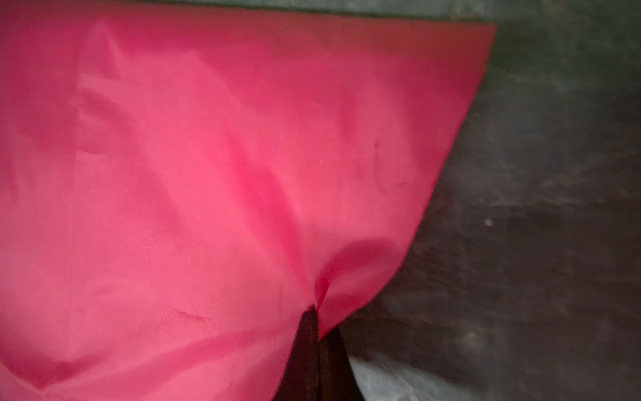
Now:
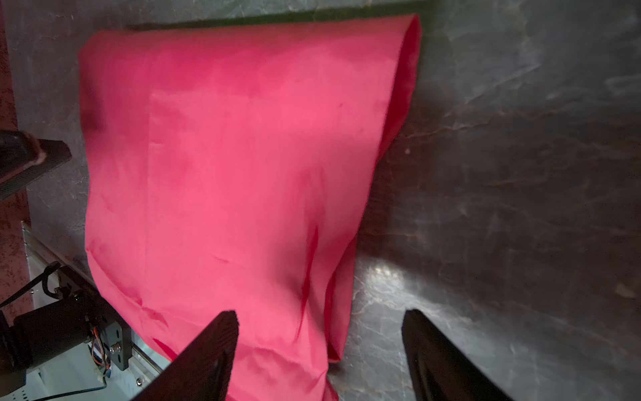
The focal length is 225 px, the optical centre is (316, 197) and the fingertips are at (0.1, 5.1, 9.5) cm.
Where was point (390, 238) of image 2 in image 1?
[454, 332]
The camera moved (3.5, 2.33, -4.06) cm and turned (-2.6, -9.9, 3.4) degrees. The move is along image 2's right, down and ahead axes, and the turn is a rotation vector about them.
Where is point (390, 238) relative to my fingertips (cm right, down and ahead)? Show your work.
In image 1: (454, 332)
Lens distortion: small
Corrected for the turn = (454, 332) rotated by (2.6, 9.9, -3.4) degrees = (518, 325)
Disparity in x = 518 − 390 = 128 px
Pixels from centre = 518 − 316 = 202 px
Depth = (focal length × move right − pixels from centre × move ahead) ÷ disparity = (225 × 3.5 − 202 × (-4.06)) ÷ 128 = (787.5 − (-820.12)) ÷ 128 = 1607.62 ÷ 128 = 12.6 cm
Right of the camera ≈ 4.2 cm
Down from the camera ≈ 2.1 cm
From the fingertips = (right, down, depth) − fingertips = (4.2, 2.1, 12.6) − (0.1, 5.1, 9.5) = (4.1, -3.0, 3.1) cm
Between the fingers? no
